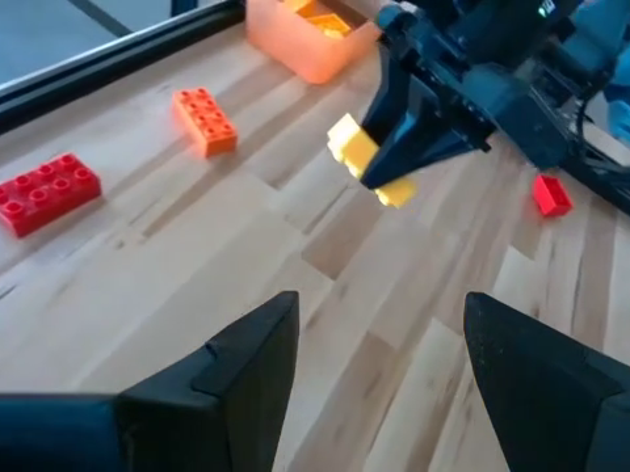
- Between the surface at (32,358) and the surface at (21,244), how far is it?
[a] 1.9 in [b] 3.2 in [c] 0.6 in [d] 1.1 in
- [b] 3.2 in
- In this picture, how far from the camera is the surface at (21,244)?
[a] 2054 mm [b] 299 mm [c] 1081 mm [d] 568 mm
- [b] 299 mm
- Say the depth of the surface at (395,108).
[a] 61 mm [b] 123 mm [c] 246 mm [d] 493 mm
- [c] 246 mm
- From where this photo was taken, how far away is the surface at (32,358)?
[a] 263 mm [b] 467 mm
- [a] 263 mm
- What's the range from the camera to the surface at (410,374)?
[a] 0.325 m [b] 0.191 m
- [a] 0.325 m
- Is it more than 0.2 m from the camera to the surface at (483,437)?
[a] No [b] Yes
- [b] Yes
